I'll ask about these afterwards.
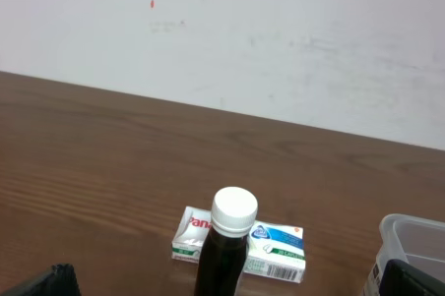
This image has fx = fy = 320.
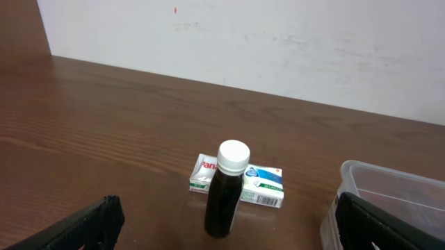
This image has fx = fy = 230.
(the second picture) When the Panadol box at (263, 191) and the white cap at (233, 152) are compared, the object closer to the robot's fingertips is the white cap.
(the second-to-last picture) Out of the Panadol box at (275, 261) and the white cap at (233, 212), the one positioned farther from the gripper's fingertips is the Panadol box.
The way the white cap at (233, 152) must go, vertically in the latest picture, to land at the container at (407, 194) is down.
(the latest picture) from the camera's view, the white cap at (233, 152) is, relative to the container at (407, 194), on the left.
